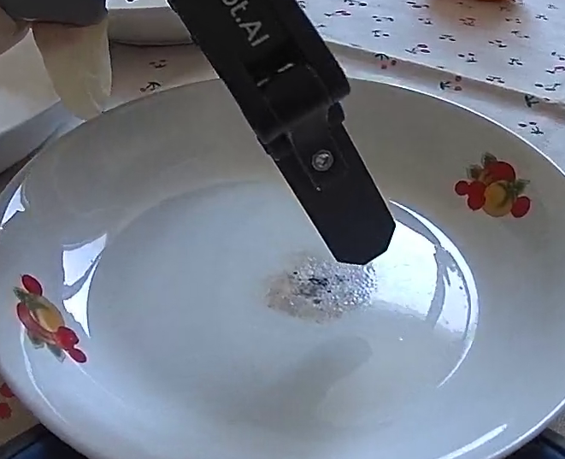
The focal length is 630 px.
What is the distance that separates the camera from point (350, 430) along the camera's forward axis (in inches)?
5.39

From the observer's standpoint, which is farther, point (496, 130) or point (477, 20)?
point (477, 20)

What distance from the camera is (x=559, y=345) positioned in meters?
0.136

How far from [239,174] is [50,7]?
10.2 cm

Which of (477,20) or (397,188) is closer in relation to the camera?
(397,188)

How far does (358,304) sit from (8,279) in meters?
0.100

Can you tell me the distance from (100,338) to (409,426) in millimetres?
88

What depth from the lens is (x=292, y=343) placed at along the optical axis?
174 millimetres

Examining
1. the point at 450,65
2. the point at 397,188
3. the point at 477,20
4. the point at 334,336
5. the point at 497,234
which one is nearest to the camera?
the point at 334,336

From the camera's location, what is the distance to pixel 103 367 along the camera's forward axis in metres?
0.156

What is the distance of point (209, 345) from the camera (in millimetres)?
172

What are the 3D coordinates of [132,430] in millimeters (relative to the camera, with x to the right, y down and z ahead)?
(-33, 43, 131)

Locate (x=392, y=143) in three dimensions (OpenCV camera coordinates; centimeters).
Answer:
(4.1, -3.3, 23.7)

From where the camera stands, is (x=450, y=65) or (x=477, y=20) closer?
(x=450, y=65)

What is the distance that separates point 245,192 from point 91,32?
0.281 feet

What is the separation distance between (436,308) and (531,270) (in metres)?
0.032

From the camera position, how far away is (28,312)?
0.157m

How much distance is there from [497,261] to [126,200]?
4.96 inches

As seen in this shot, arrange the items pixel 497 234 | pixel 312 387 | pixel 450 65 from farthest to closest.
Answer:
pixel 450 65
pixel 497 234
pixel 312 387

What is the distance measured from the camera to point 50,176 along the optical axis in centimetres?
19.8

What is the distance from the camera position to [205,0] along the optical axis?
113 mm

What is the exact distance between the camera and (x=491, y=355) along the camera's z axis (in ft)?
0.508

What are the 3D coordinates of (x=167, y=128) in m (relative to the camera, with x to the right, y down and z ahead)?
(-0.042, -0.037, 0.230)
